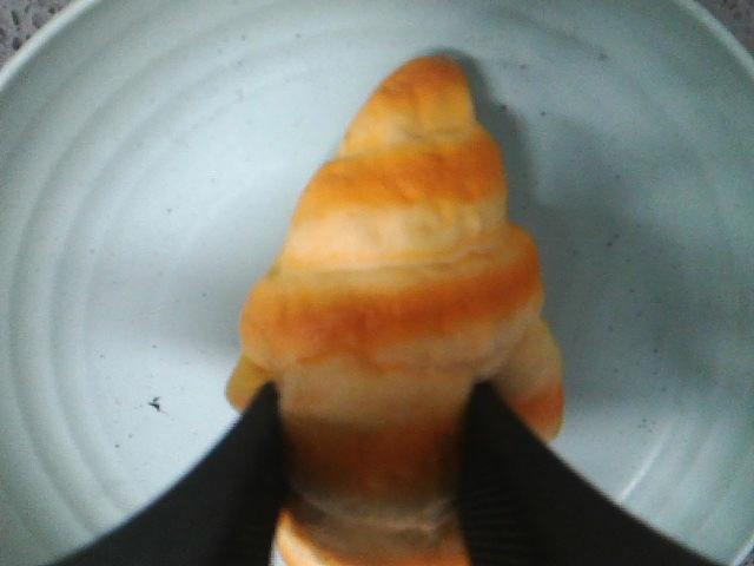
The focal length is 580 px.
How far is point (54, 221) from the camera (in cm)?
12.5
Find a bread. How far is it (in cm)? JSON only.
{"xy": [398, 297], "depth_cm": 10.9}
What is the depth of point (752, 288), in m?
0.14
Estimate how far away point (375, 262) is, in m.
0.11
